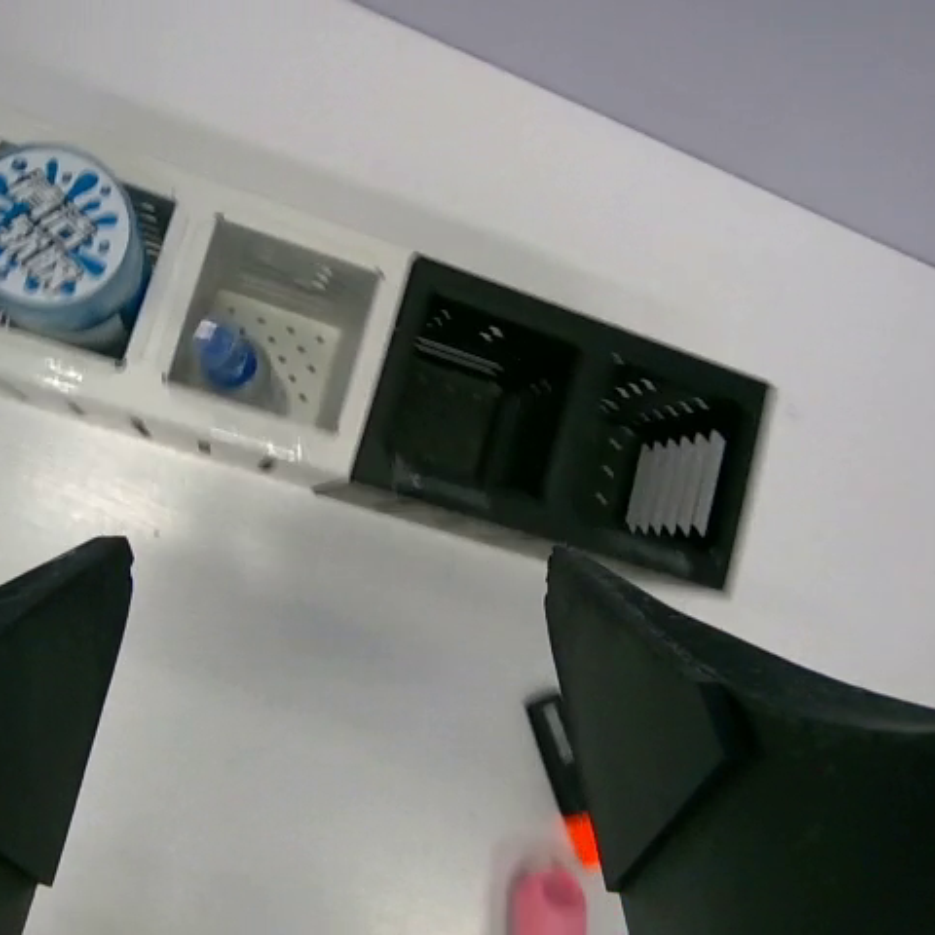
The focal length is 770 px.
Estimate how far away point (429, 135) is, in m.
0.486
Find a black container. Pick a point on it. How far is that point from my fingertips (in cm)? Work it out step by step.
Where the fingertips would meet: at (333, 560), depth ≈ 14.9 cm
Black container: at (526, 417), depth ≈ 39.9 cm
Ahead = object depth − fingertip depth = 39.9 − 14.9 = 25.0 cm
Right of the fingertips ≈ 9.1 cm
Down from the fingertips ≈ -4.6 cm
Straight-line distance = √(ahead² + right² + down²) = √(25.0² + 9.1² + (-4.6)²) = 27.0 cm
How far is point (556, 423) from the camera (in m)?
0.351
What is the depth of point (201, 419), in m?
0.317
